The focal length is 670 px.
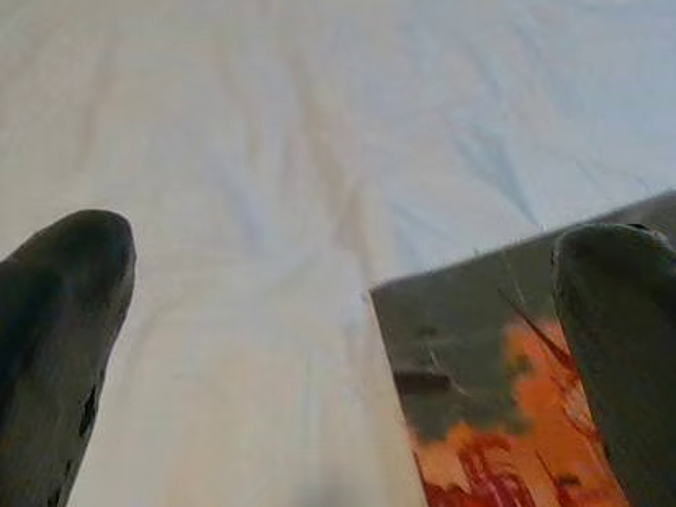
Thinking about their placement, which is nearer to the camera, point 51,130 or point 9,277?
point 9,277

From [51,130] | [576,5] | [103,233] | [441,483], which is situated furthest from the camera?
[51,130]

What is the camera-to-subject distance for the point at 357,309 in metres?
0.21

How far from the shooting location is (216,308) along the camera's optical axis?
0.23 m

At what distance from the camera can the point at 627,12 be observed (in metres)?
0.30

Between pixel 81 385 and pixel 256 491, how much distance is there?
0.347ft

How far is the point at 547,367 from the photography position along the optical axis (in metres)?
0.16

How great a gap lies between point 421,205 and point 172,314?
0.10m

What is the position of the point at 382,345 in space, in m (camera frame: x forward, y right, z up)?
(0.191, 0.012, -0.026)

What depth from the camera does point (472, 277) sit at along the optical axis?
0.632 feet

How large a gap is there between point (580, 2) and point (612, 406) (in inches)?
11.09

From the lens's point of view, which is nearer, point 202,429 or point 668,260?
point 668,260

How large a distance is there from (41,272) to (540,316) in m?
0.13

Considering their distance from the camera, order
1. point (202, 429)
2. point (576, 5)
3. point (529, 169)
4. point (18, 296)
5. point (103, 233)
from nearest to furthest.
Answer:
point (18, 296)
point (103, 233)
point (202, 429)
point (529, 169)
point (576, 5)

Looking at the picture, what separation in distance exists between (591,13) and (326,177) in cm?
15.2

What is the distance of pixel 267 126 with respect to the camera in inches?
12.55

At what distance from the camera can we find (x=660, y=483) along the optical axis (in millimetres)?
79

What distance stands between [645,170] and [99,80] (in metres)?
0.35

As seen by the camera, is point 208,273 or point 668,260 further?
point 208,273

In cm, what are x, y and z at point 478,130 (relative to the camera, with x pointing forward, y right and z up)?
(26.3, 5.5, 4.9)

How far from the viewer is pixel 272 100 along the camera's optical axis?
0.34m

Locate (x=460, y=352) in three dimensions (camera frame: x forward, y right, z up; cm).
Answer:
(17.5, 3.1, -2.5)

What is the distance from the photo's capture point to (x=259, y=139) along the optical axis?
1.020 feet
